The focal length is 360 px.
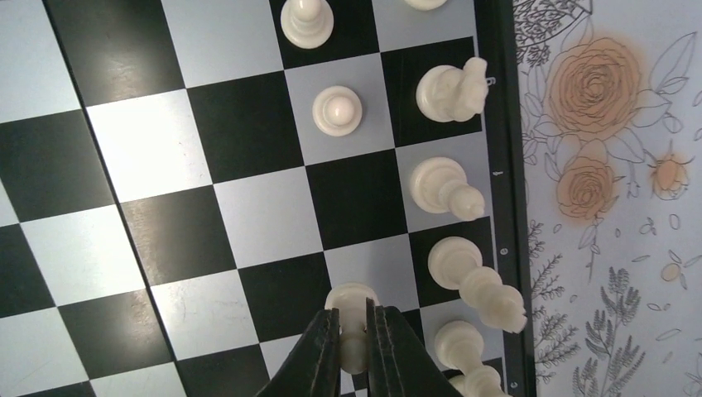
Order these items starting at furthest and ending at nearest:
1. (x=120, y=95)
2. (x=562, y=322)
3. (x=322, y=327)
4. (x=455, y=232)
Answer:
1. (x=562, y=322)
2. (x=455, y=232)
3. (x=120, y=95)
4. (x=322, y=327)

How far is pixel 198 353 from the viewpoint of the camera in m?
0.14

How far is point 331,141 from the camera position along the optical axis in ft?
0.40

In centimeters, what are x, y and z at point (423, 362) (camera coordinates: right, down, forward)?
(1.3, 2.9, 6.3)

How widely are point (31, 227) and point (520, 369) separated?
194 millimetres

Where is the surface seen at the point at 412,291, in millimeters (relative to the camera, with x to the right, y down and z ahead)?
(23, 35, 137)

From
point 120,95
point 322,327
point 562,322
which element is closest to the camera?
point 322,327

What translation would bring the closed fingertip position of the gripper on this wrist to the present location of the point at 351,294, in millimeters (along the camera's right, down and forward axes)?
(-2, -7, 8)

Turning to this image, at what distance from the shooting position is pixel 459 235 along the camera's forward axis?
0.438 ft

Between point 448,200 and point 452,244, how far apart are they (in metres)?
0.03

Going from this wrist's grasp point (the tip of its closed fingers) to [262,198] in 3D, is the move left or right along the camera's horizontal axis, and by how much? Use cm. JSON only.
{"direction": "left", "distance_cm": 3.3}

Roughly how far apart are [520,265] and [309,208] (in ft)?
0.28

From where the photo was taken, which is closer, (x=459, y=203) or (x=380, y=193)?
(x=459, y=203)

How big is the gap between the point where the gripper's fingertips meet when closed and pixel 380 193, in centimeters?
4.9

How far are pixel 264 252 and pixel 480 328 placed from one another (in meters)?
0.09

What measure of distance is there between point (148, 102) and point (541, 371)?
0.21 m

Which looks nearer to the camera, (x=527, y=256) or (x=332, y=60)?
(x=332, y=60)

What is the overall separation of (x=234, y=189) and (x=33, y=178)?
0.06 m

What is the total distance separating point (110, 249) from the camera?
122 mm

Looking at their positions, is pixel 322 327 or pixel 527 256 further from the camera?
pixel 527 256

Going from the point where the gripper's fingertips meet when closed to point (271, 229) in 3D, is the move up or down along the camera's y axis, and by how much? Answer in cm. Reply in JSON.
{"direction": "up", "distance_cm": 2.4}

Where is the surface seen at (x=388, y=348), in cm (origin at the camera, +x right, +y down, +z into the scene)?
(0.7, 2.9, 6.9)

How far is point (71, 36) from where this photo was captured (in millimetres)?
106

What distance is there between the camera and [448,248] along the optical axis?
0.419ft

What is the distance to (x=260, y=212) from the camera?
0.12 meters

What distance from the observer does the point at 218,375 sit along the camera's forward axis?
138mm

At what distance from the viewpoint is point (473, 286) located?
0.11m
